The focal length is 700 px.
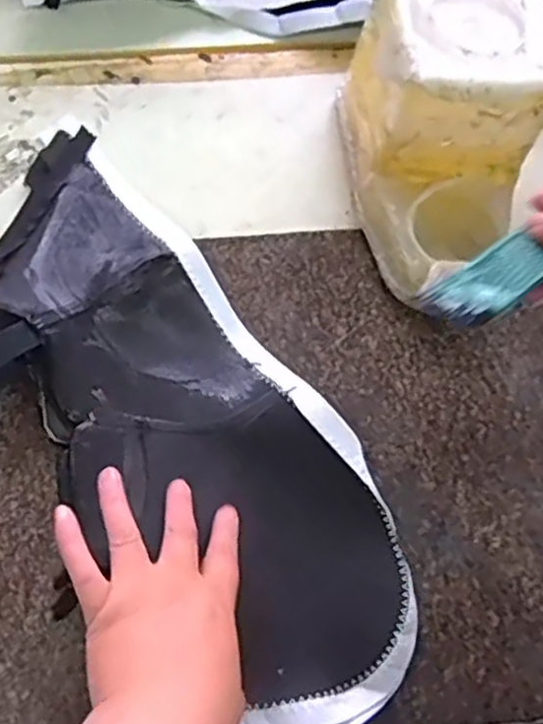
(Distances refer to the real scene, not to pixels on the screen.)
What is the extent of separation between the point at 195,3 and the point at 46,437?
1.293ft

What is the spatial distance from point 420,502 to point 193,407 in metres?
0.165

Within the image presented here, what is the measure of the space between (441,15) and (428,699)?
43.1 cm

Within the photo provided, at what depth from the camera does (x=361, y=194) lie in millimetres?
535

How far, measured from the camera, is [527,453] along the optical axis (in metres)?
0.508

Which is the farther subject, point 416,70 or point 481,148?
point 481,148

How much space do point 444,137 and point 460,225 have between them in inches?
2.41

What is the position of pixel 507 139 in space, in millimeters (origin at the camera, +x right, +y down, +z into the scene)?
(153, -147, 502)

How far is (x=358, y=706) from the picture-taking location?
1.393ft

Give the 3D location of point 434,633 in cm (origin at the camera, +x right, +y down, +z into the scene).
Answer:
(10.1, 17.4, 45.5)

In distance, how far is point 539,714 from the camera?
451 millimetres

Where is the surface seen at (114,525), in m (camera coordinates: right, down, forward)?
(-0.087, 0.090, 0.375)

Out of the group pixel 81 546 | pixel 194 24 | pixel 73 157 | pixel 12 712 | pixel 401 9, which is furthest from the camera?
pixel 194 24

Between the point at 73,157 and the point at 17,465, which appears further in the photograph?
the point at 73,157

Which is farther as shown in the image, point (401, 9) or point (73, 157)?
point (73, 157)

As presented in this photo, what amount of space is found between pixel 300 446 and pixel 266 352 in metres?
0.070

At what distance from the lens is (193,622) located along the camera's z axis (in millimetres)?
338

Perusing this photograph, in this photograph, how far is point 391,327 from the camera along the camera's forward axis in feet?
1.712

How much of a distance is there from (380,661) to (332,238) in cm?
29.4

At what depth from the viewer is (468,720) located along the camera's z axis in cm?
44.3

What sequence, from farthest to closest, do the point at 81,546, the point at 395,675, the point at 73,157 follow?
the point at 73,157, the point at 395,675, the point at 81,546

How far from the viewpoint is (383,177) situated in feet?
1.691

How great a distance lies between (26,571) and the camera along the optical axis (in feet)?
1.377
